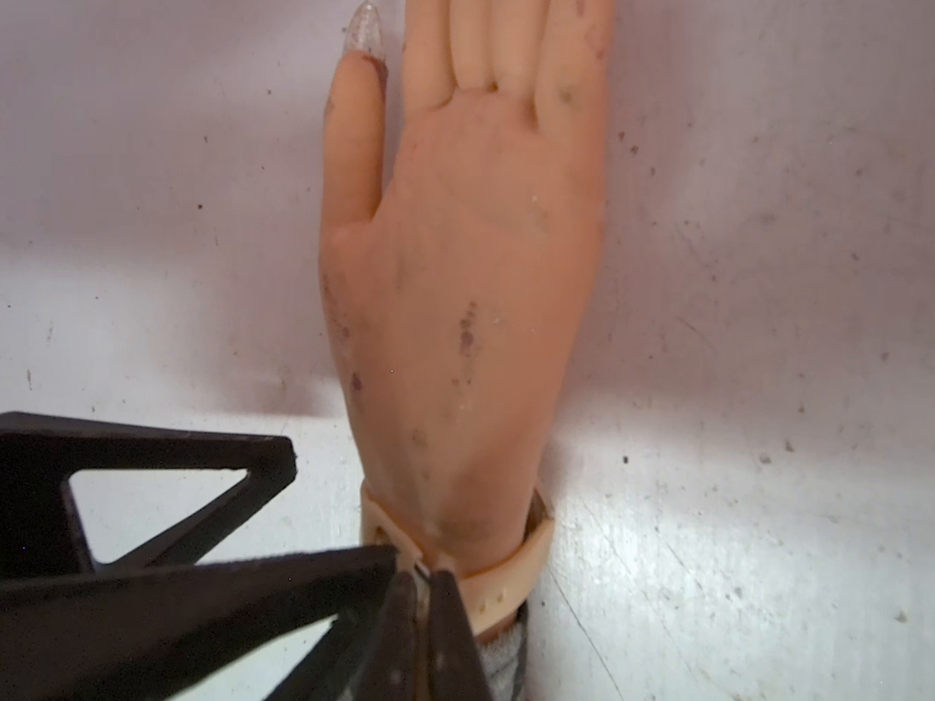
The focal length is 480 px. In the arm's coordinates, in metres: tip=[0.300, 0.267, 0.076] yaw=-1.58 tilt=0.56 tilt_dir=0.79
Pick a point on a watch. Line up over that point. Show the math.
Watch: at (513, 574)
Going straight down, the gripper lands at: (479, 546)
Gap right in the picture ≈ 0.006 m
Gap up in the picture ≈ -0.011 m
Picture right, in the arm's axes = (cos(yaw), sin(yaw)) = (cos(-1.58), sin(-1.58)) = (-0.009, -1.000)
Picture up, in the arm's axes = (-sin(yaw), cos(yaw)) = (1.000, -0.009)
Move = gap right × picture right + gap up × picture up = 0.006 × (-0.009, -1.000) + (-0.011) × (1.000, -0.009) = (-0.011, -0.006) m
Target = tip + move = (0.300, 0.267) + (-0.011, -0.006) = (0.289, 0.261) m
Distance to move = √((-0.011)² + (-0.006)²) = 0.013 m
Lined up before moving (within 0.02 m)? 0.013 < 0.02, so yes
